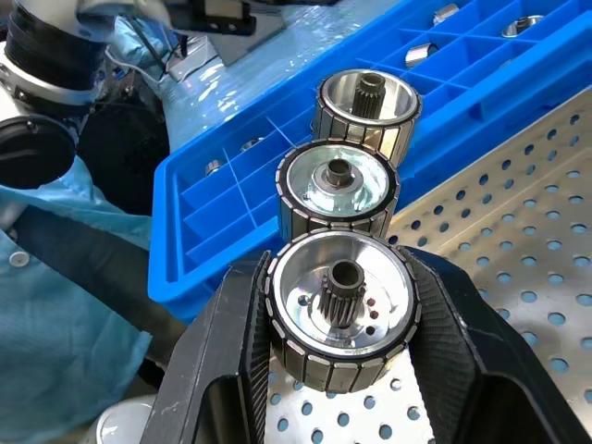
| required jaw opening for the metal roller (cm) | 3.3 |
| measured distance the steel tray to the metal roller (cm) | 14.4 |
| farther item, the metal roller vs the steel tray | steel tray |
